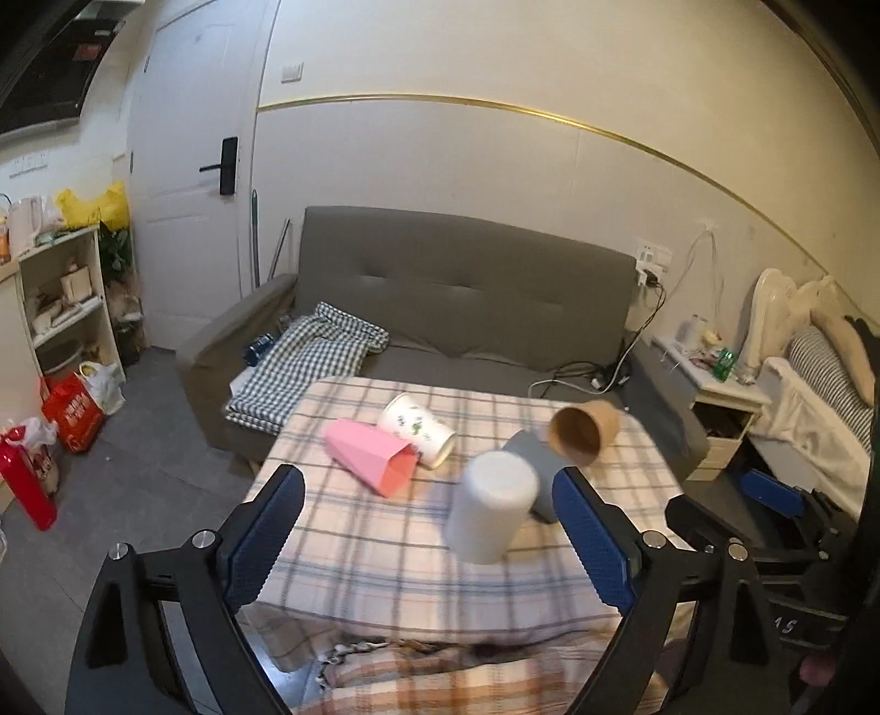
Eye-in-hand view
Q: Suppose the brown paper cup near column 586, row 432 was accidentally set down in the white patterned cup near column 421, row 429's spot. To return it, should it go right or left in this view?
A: right
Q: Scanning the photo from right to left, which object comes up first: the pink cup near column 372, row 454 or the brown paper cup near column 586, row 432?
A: the brown paper cup
